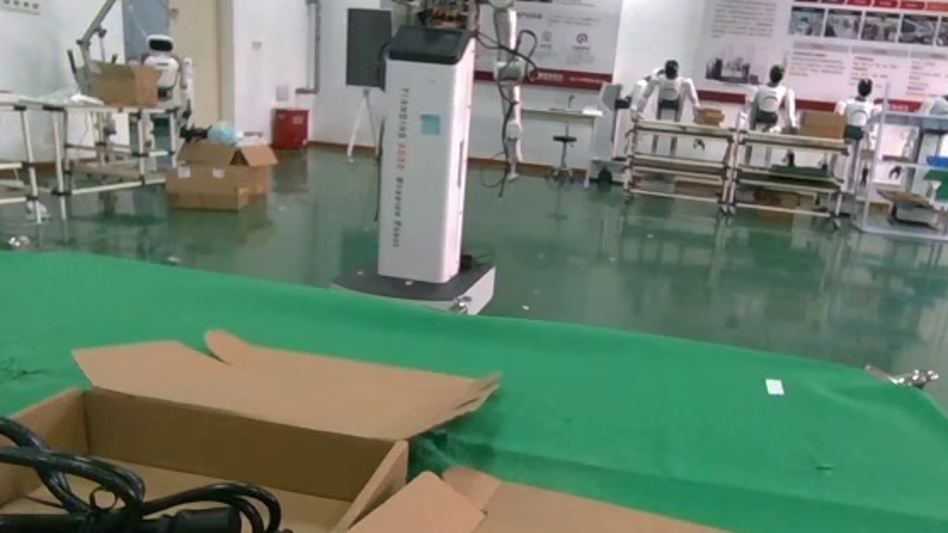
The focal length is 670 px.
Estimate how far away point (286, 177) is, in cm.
593.6
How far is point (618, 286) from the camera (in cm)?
370.9
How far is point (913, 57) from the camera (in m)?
6.013
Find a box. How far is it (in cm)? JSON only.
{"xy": [121, 85], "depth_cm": 479.1}
